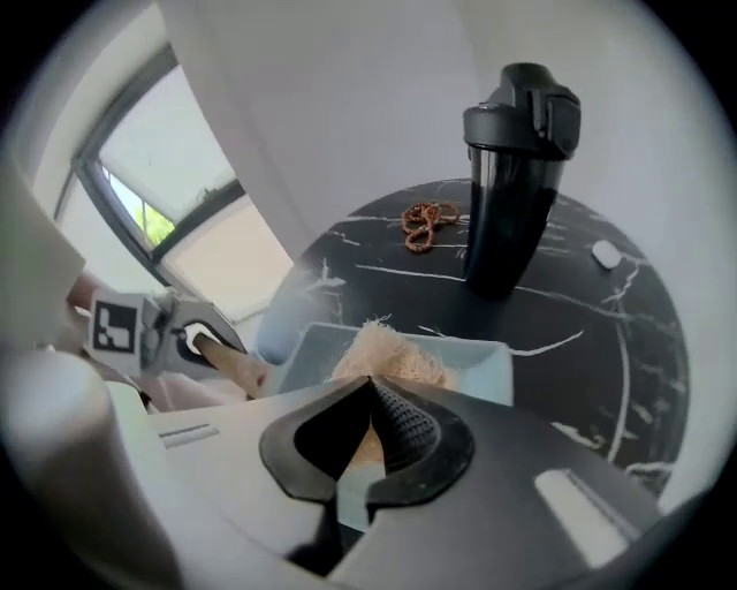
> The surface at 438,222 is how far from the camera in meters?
0.300m
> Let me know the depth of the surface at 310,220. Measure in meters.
0.642m
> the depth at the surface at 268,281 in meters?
1.171m
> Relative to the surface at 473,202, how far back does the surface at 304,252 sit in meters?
0.233m
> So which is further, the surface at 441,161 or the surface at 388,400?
the surface at 441,161
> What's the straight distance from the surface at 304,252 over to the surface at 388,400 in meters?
0.361m
